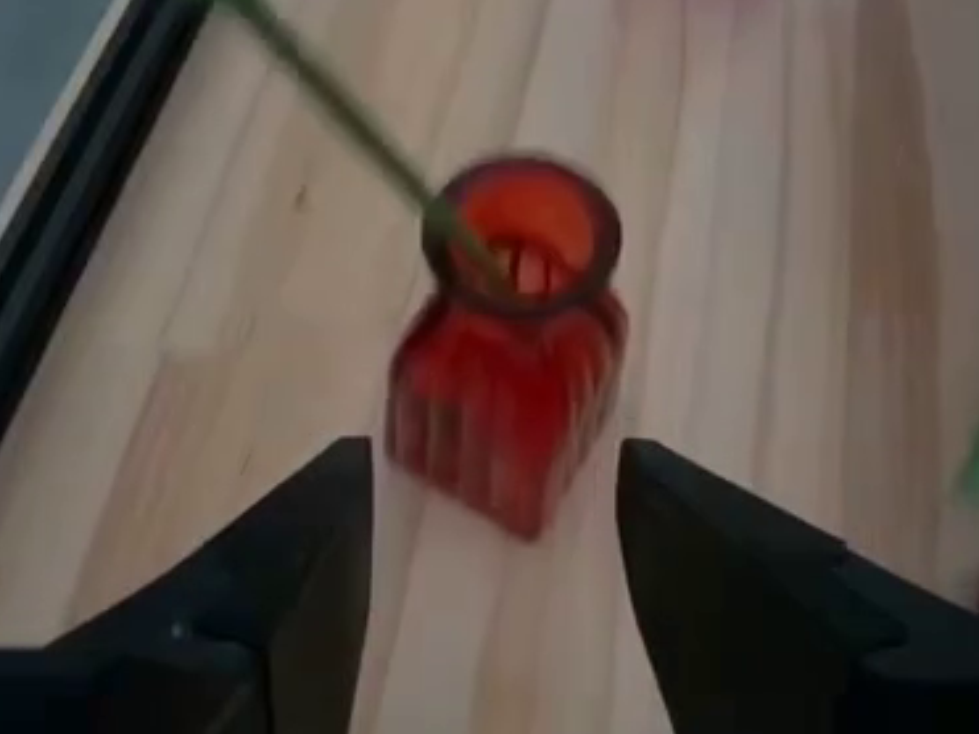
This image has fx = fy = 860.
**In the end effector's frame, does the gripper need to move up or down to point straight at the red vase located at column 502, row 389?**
Down

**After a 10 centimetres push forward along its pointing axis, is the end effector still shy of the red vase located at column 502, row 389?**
No

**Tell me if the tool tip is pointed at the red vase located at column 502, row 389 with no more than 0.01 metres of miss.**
No

